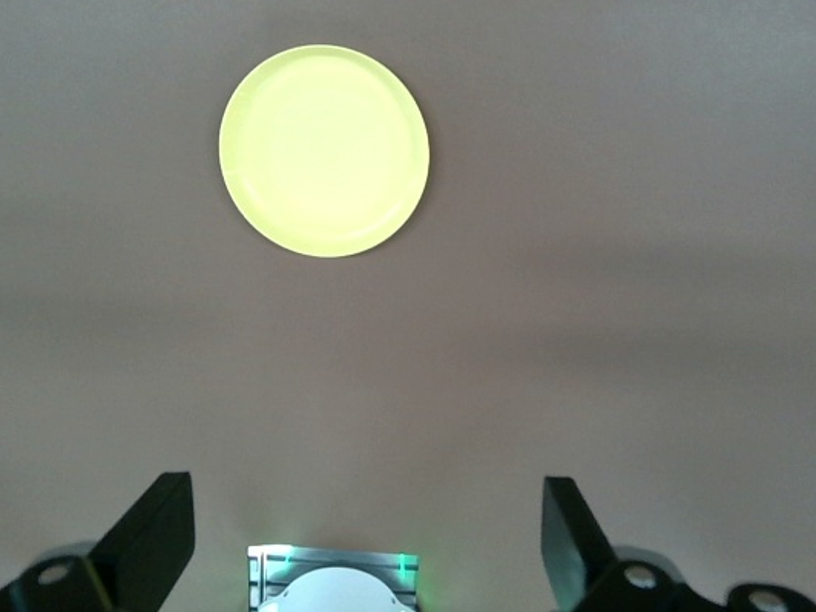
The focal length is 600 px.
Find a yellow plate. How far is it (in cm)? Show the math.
Position in the image: (322, 135)
Edges: (324, 46), (324, 256)
Size in the image = 256 - 46 = 210 px
True size ≈ 18.5 cm
Depth = focal length · true size / size in the image = 600 · 18.5 / 210 = 52.9 cm
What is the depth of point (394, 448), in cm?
63.4
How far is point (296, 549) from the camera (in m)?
0.676
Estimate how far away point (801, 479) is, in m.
0.646
